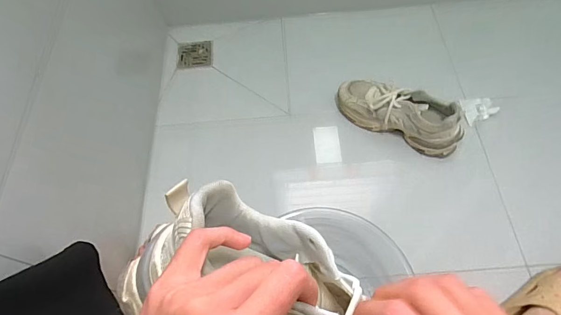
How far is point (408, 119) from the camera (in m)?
0.80
